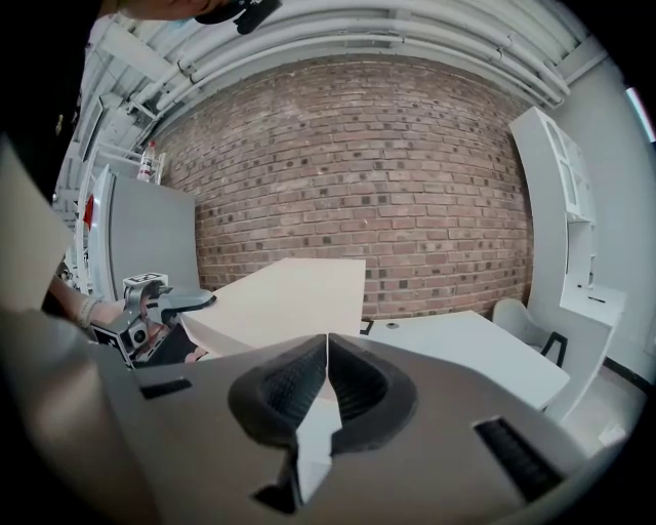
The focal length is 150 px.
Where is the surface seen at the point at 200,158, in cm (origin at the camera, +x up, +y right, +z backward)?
(72.9, -91.0, -80.9)

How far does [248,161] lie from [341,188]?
1.905ft

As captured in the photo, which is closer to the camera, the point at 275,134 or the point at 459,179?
the point at 459,179

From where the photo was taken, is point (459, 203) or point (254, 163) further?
point (254, 163)

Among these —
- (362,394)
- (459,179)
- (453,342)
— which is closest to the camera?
(362,394)

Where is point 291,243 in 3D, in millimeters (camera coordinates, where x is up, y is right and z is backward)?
(82, -180, -776)

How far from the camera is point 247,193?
782 mm

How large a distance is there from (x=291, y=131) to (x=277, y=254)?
27.63 inches

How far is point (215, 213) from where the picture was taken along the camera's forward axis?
2.702 ft

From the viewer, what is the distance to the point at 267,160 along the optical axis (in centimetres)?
74.9

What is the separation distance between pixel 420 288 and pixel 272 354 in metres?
0.82

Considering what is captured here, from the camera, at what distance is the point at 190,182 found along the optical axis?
2.745ft

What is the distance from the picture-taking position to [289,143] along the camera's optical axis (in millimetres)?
724

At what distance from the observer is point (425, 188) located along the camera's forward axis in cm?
65.9

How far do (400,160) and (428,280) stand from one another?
626mm

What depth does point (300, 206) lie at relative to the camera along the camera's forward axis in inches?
29.55

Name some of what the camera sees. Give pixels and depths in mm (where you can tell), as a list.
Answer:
- board (292, 292)
- brick wall (410, 175): 664 mm
- white chair (518, 319)
- table (461, 344): 434 mm

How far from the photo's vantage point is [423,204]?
67.0 cm
